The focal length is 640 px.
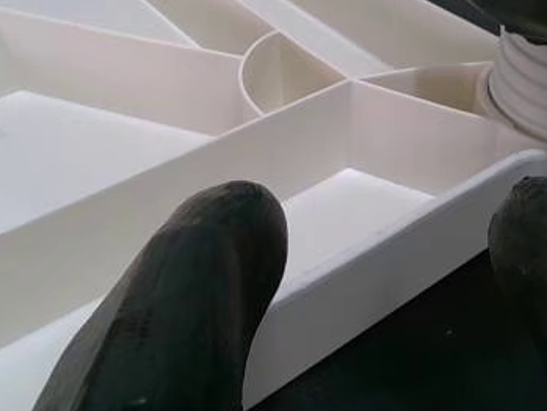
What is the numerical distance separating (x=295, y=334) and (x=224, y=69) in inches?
3.16

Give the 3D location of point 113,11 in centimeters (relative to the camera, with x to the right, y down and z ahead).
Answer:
(-6.2, -7.6, 25.4)

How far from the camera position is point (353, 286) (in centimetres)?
11.7

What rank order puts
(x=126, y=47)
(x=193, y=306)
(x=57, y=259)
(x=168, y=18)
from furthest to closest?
1. (x=168, y=18)
2. (x=126, y=47)
3. (x=57, y=259)
4. (x=193, y=306)

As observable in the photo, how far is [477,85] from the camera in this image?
0.148m

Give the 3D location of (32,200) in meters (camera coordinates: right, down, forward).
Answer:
(-0.063, -0.002, 0.173)

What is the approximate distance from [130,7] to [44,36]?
75 millimetres

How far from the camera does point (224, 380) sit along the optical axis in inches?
2.68

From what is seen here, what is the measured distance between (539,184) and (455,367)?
0.059 m

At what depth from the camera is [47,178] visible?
0.180m

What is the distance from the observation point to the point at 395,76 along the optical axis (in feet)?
0.517

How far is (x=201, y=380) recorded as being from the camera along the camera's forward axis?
0.064m

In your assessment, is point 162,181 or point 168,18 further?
point 168,18

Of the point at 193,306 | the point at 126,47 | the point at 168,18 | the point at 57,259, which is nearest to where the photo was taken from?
the point at 193,306

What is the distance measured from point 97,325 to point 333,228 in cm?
9.2

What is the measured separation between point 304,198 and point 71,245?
5.8 centimetres

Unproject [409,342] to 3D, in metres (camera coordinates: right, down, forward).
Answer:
(0.031, 0.031, 0.142)

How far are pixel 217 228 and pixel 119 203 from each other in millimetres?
54

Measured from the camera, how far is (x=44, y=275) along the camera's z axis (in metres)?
0.131

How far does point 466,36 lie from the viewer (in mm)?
172

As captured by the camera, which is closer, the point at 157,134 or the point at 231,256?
the point at 231,256

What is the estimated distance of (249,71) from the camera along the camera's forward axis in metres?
0.162
